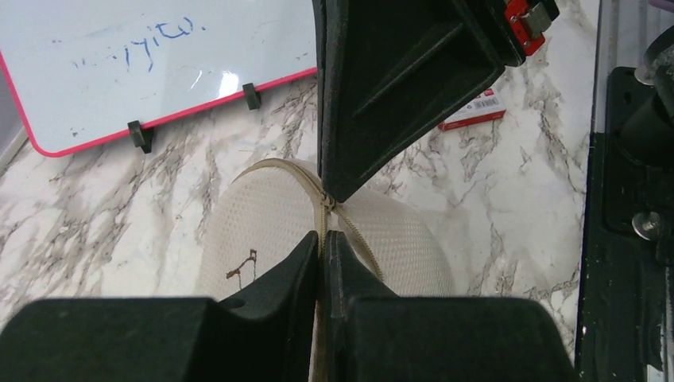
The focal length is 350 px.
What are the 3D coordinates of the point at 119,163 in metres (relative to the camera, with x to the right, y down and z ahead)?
(-0.287, -0.041, 0.444)

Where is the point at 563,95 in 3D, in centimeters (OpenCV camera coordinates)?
(25.5, -11.5, 39.0)

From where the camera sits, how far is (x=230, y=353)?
36mm

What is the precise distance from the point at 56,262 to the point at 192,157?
0.641 ft

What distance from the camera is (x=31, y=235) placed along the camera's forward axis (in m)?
0.419

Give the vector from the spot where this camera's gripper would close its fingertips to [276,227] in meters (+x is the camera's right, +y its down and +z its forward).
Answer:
(-0.027, -0.001, 0.036)

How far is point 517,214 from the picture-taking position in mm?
343

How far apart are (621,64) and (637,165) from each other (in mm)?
140

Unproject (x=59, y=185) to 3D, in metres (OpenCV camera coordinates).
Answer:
(-0.366, -0.012, 0.444)

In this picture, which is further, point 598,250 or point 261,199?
point 598,250

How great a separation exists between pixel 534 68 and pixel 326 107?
0.386m

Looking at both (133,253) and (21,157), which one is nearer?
(133,253)

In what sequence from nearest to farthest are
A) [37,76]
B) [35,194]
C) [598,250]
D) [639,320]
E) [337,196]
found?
[337,196] < [639,320] < [598,250] < [37,76] < [35,194]

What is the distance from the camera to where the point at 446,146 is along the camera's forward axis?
1.263 feet

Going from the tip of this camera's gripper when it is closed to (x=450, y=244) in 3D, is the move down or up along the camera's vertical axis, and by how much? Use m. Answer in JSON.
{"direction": "down", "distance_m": 0.030}

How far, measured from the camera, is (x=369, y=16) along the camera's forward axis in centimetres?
11.5

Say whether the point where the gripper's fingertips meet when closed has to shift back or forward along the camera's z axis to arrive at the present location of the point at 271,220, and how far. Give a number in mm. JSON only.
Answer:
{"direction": "forward", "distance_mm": 40}

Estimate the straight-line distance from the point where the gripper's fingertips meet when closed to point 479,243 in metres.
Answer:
0.239

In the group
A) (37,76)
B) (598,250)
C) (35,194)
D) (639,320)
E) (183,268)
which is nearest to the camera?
(639,320)

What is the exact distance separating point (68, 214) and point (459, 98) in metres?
0.487

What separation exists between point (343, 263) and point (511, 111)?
1.200 ft

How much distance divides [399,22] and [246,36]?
13.94 inches

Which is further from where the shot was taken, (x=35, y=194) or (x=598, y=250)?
(x=35, y=194)

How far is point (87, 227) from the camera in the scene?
412 millimetres

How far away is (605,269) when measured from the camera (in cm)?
31.1

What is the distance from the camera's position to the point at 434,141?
0.390 m

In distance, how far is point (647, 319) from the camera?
11.41 inches
